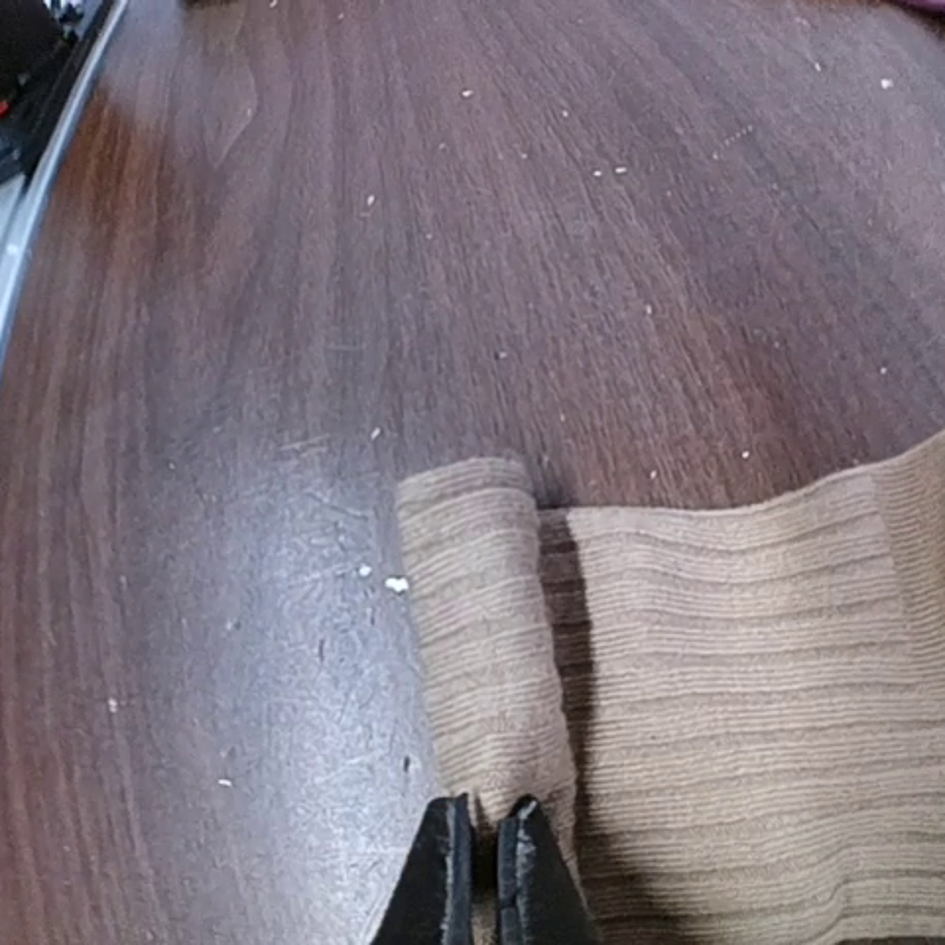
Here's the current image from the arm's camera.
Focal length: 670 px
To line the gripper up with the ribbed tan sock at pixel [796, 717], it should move 5.0 centimetres right and 1.2 centimetres up.
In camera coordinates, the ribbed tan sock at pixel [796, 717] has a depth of 9.5 centimetres.
